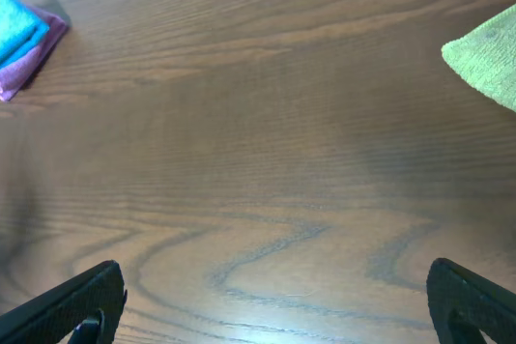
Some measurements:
> Check the distance from my fingertips to the lime-green cloth near <515, 58>. [m] Just the number.
0.243
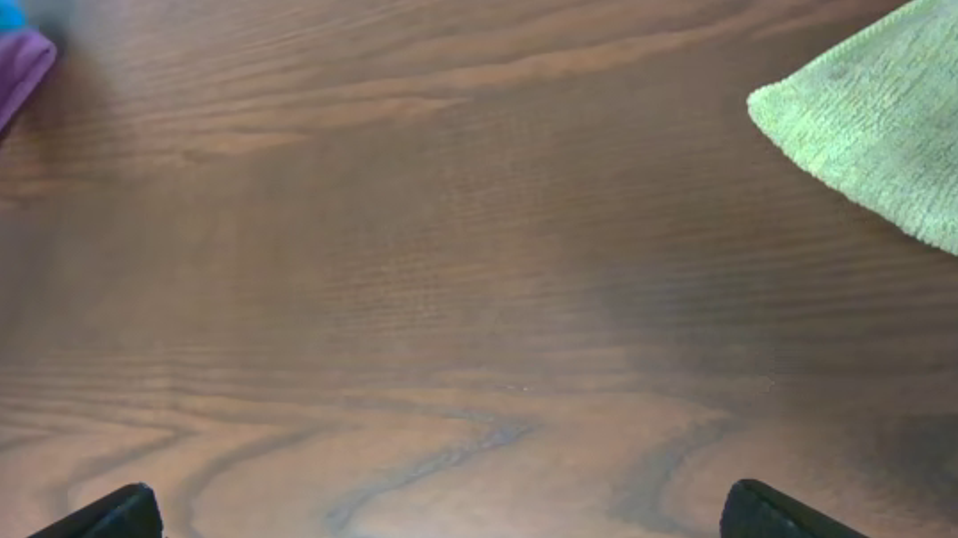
> Check the distance from my fingertips to the lime-green cloth near <884, 118>. [m] Just the number.
0.243
